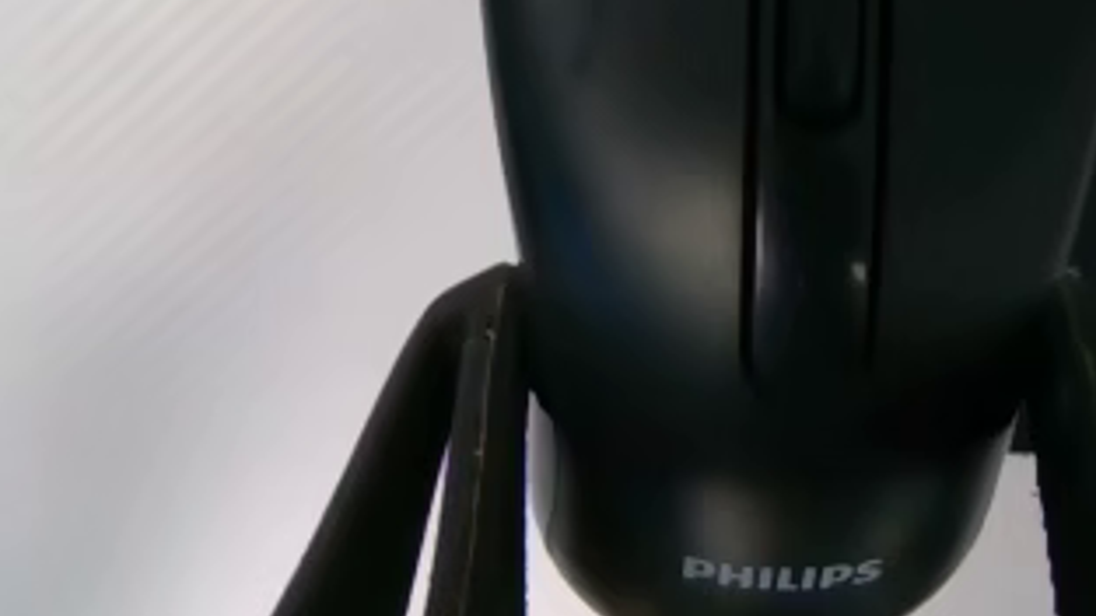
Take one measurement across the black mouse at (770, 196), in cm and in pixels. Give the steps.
True size ≈ 5.3 cm
Edges: (512, 196), (1083, 196)
Size in pixels = 1083 − 512 = 571 px
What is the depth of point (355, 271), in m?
0.253
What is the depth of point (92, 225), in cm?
24.1
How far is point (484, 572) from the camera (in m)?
0.085
